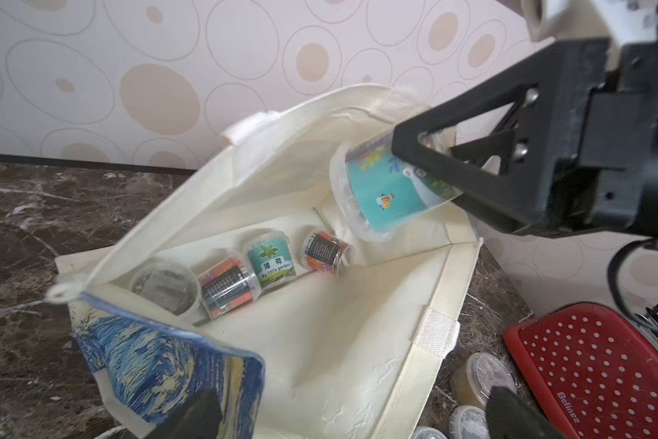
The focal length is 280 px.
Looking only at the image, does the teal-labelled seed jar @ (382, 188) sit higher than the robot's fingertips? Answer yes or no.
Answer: yes
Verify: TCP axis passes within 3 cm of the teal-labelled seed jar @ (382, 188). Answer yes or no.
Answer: no
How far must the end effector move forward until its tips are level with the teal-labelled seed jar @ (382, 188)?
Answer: 3.9 in
